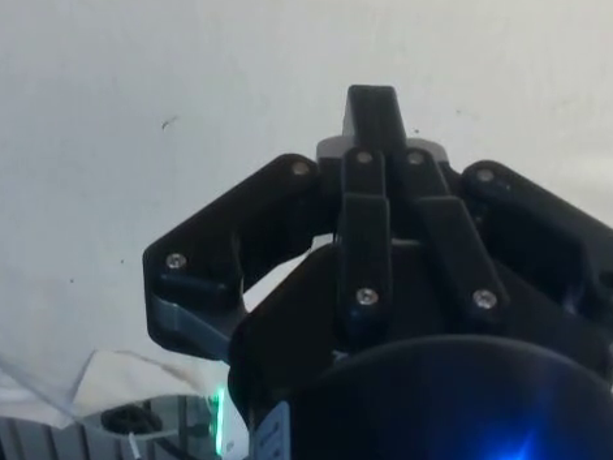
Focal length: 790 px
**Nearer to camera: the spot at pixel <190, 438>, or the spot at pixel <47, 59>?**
the spot at pixel <47, 59>

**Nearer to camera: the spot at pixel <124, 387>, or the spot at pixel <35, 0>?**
the spot at pixel <35, 0>

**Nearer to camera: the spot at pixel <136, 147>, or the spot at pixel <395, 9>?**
the spot at pixel <395, 9>

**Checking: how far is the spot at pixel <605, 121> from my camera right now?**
624 mm

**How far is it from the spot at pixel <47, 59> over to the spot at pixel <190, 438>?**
519 mm

